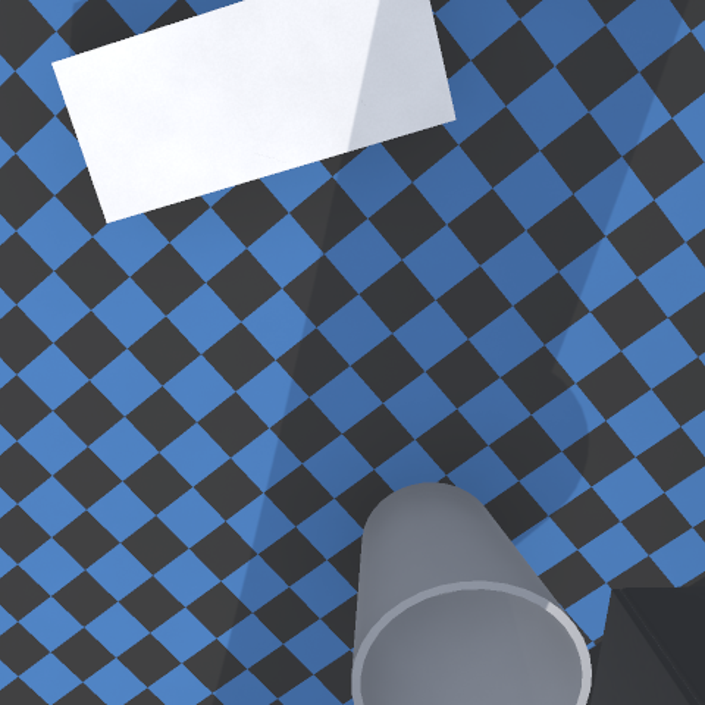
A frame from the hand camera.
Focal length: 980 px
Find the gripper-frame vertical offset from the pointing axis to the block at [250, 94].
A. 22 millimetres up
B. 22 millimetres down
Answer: A
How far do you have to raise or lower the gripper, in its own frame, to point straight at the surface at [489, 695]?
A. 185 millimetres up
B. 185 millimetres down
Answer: B
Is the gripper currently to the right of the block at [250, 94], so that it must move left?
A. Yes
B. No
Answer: B
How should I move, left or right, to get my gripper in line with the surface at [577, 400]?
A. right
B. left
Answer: A
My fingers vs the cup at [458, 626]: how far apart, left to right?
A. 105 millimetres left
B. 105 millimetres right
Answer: B
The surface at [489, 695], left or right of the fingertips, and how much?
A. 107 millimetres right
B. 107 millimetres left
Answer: A
